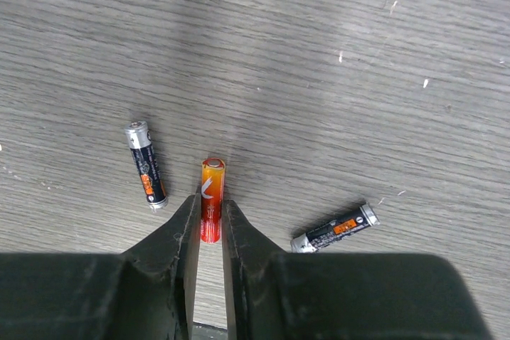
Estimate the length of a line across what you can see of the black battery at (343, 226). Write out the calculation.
Physical span: about 4.2 cm
Edge pixels: (292, 249), (373, 213)
Apparent span = sqrt((373 - 292)^2 + (249 - 213)^2) = 89 px
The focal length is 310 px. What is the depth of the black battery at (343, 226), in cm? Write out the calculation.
Depth = focal length * physical span / apparent span = 310 * 4.2 / 89 = 14.6 cm
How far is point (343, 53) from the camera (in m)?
0.12
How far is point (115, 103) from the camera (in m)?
0.14
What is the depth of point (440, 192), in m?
0.14
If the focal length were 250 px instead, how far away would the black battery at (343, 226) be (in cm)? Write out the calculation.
Depth = focal length * physical span / apparent span = 250 * 4.2 / 89 = 11.8 cm
